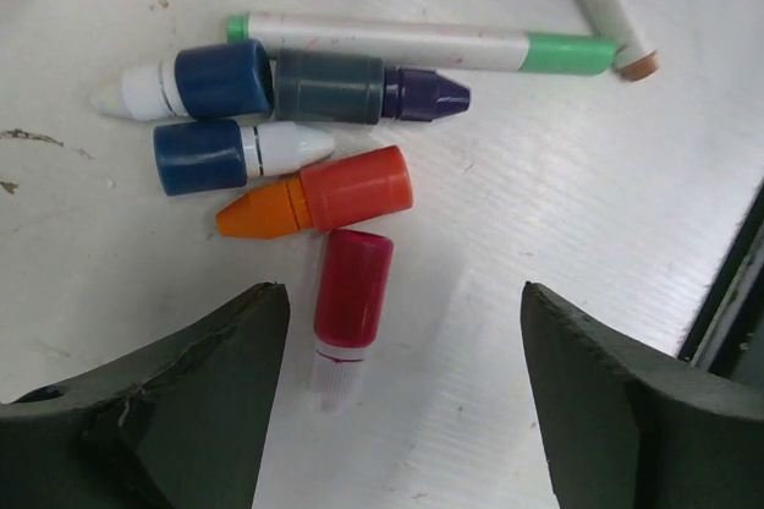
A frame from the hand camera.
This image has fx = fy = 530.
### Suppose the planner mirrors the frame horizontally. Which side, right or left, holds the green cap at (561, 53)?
left

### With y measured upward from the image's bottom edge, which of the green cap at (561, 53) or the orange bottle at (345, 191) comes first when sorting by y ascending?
the orange bottle

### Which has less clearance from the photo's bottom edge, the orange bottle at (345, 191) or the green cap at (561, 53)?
the orange bottle

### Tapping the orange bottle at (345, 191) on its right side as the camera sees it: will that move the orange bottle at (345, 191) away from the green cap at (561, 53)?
yes

